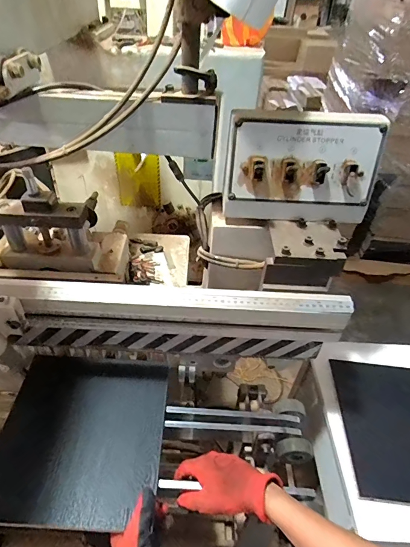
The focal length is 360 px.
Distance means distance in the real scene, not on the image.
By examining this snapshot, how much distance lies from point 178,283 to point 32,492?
616mm

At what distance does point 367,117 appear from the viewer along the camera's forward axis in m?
0.53

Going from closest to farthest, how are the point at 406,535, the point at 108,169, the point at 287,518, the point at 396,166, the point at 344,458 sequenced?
the point at 287,518, the point at 406,535, the point at 344,458, the point at 108,169, the point at 396,166

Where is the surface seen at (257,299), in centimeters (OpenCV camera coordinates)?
(7.9, 4.0, 55.0)

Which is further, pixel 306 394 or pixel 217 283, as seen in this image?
pixel 306 394

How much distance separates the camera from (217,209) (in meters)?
0.64

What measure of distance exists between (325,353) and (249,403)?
0.21 meters

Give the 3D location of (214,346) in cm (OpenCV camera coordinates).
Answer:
(1.5, 12.5, 61.4)

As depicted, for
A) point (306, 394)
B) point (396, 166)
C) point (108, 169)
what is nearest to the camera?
point (306, 394)

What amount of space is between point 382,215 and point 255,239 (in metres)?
1.86

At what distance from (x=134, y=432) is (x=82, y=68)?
0.87 meters

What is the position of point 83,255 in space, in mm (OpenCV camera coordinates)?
(-288, -43, 830)

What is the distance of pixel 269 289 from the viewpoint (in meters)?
0.56

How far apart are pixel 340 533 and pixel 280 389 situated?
1285 millimetres

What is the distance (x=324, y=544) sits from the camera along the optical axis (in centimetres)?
44.2

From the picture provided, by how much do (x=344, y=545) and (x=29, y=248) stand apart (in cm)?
79.8

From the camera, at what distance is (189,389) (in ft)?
4.34

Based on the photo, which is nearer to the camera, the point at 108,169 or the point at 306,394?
the point at 306,394

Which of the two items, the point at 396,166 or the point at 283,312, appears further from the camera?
the point at 396,166

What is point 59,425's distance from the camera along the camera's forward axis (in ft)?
1.93

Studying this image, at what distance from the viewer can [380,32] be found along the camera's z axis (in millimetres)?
2059

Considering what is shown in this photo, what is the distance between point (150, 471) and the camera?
1.813 ft

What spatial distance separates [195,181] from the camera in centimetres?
169.3
